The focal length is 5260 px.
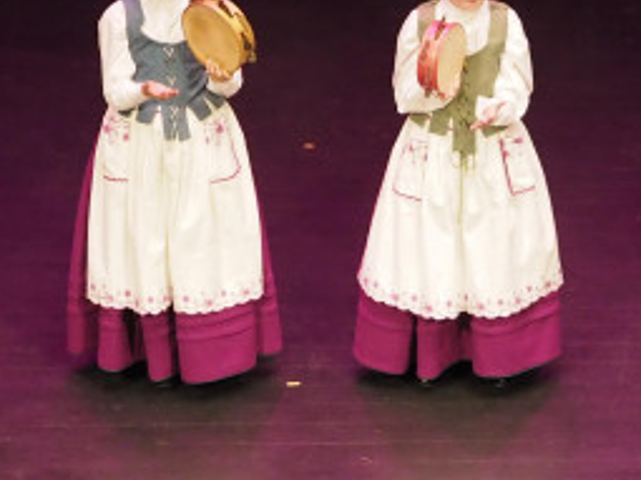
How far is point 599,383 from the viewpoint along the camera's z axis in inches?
583

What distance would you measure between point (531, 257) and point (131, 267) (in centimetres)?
110

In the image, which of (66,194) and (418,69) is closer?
(418,69)

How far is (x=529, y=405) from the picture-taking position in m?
14.6

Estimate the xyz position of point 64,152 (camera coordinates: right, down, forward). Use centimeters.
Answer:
(-84, -29, 1721)

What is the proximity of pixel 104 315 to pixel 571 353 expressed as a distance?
1.38 m

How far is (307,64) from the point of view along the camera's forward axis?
18.3 meters

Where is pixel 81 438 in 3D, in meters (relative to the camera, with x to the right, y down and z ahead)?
(-0.65, 0.54, 14.35)

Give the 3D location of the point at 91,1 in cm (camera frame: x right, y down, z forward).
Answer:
(-83, -87, 1921)

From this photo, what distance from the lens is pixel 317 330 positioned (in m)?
15.4

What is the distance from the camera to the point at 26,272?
1594 centimetres

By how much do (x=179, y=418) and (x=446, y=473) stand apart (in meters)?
0.90

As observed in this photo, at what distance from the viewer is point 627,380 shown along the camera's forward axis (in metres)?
14.8

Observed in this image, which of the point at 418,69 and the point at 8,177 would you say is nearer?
the point at 418,69

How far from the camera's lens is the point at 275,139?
57.1 ft

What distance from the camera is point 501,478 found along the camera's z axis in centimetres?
1400

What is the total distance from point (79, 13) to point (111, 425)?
476cm

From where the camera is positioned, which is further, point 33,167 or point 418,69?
point 33,167

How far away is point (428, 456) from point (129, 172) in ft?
3.67

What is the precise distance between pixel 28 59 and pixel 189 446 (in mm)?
4332

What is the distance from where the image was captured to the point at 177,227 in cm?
1430
